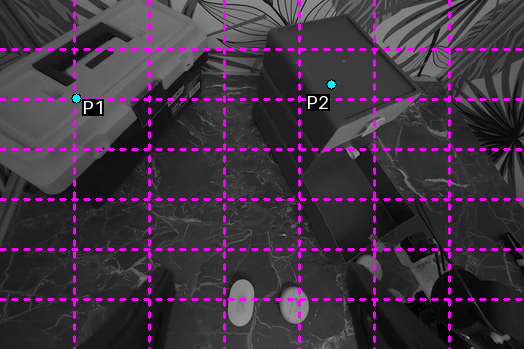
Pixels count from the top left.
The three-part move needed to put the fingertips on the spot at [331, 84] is 11.0 cm right, 1.0 cm up and 28.4 cm forward.
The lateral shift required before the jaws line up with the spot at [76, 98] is 25.2 cm left.
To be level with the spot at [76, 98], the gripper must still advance 24.3 cm.
